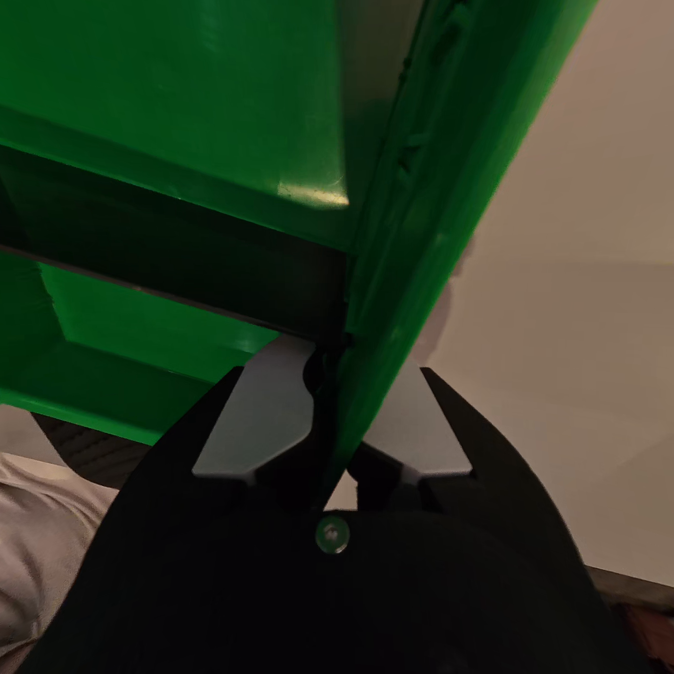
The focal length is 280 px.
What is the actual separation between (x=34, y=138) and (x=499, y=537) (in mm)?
222

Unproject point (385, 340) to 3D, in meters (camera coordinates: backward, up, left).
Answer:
(-0.059, -0.001, -0.010)

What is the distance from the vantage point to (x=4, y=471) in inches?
14.62

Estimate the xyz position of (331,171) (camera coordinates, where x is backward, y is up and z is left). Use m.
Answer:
(-0.120, 0.071, 0.002)

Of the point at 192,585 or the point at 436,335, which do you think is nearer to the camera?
the point at 192,585

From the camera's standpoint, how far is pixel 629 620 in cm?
187.9

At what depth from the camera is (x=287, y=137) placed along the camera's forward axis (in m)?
0.12

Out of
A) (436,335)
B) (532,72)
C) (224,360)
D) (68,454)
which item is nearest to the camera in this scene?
(532,72)

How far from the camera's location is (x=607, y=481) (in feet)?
0.74

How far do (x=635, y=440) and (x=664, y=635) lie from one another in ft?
10.24

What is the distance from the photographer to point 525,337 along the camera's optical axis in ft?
0.53

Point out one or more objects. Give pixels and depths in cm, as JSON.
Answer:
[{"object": "divider", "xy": [175, 262], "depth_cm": 10.3}, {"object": "green plastic bin", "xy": [182, 109], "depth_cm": 11.5}]

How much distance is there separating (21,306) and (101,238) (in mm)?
116

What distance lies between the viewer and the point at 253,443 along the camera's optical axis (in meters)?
0.07

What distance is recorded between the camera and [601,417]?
0.19 metres

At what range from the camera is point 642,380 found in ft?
0.55

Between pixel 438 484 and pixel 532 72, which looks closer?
pixel 532 72

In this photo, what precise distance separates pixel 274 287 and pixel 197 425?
0.176 ft
